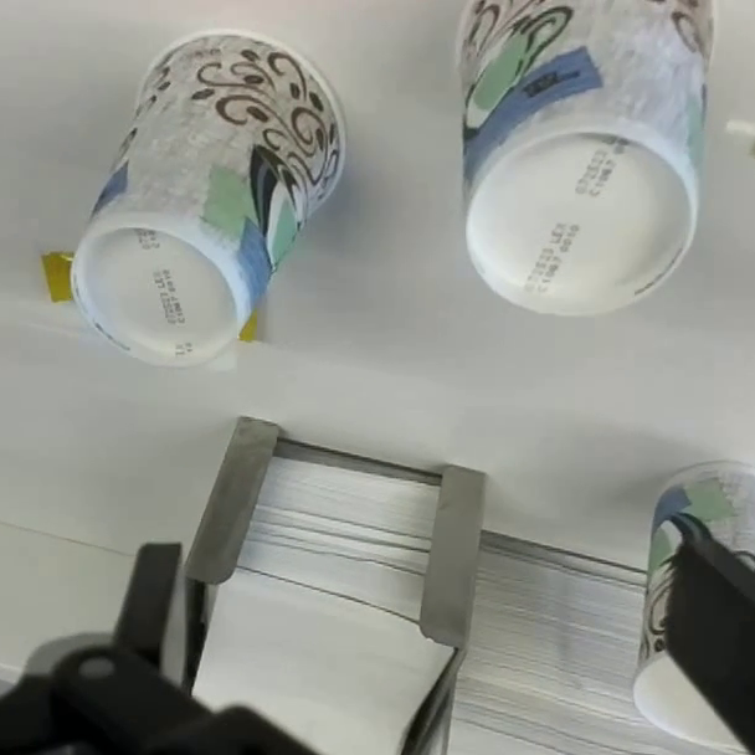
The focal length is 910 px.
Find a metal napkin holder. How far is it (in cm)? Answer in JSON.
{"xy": [260, 442], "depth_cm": 49.2}
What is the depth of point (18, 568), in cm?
62.5
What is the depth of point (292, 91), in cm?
34.0
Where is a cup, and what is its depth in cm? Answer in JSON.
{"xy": [232, 157], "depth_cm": 30.7}
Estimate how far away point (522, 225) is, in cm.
25.3
